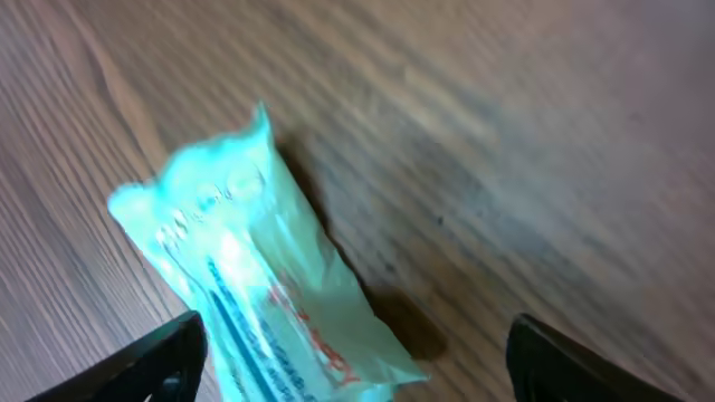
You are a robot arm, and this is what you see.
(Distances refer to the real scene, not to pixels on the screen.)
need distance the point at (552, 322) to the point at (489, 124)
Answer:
It's about 82 millimetres.
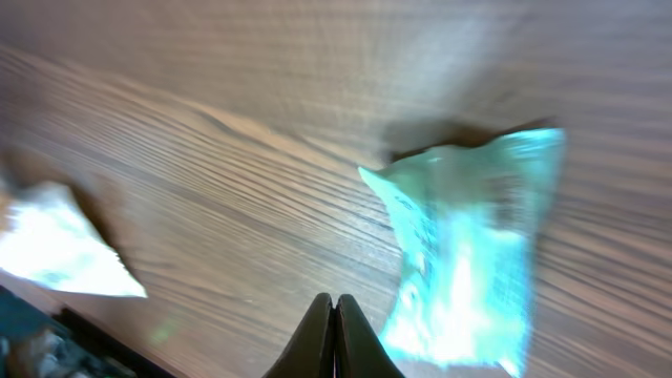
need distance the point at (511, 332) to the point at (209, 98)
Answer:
It's about 224 millimetres.
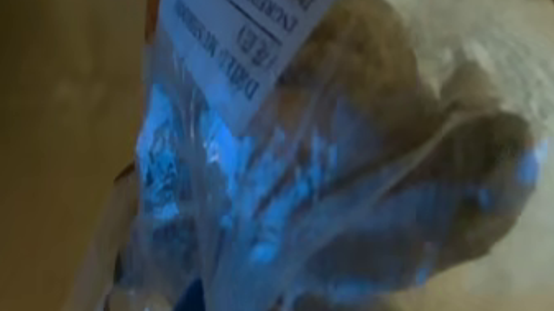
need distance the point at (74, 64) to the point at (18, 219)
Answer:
It's about 82 millimetres.
